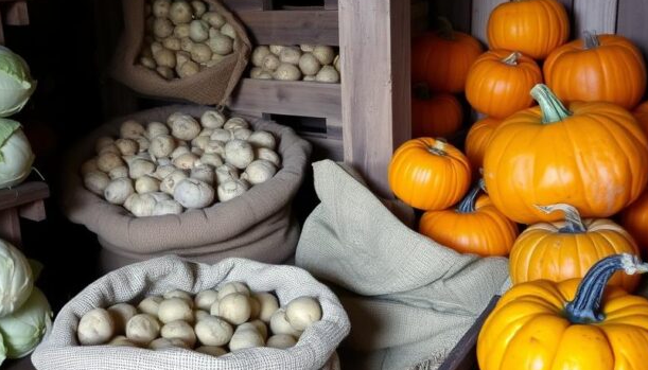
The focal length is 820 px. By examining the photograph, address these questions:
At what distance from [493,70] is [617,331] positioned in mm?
1415

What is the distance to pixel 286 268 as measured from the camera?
2126 millimetres

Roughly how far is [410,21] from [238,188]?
841 millimetres

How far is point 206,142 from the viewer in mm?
2959

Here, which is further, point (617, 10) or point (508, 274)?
point (617, 10)

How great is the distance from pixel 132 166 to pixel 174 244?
0.44m

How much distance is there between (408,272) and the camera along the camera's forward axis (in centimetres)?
229

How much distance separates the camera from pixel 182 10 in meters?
3.14

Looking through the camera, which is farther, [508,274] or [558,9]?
[558,9]

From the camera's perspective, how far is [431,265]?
7.43 feet

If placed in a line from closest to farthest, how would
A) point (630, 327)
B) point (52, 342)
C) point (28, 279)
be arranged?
1. point (630, 327)
2. point (52, 342)
3. point (28, 279)

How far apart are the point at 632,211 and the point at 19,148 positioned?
1668 millimetres

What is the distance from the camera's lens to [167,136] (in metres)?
2.97

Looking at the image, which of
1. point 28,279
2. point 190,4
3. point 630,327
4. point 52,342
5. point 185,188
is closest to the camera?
point 630,327

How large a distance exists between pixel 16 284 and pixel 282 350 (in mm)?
800

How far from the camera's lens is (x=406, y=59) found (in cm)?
258

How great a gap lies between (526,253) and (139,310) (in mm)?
971

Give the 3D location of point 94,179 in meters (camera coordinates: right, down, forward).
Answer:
(-0.77, -0.02, 2.75)

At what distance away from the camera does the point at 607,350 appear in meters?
1.48

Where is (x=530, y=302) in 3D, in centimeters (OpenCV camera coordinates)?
(41, 23, 162)

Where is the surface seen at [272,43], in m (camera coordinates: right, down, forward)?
(-0.19, -0.53, 3.08)

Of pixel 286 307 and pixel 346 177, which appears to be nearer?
pixel 286 307

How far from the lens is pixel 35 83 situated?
2224mm
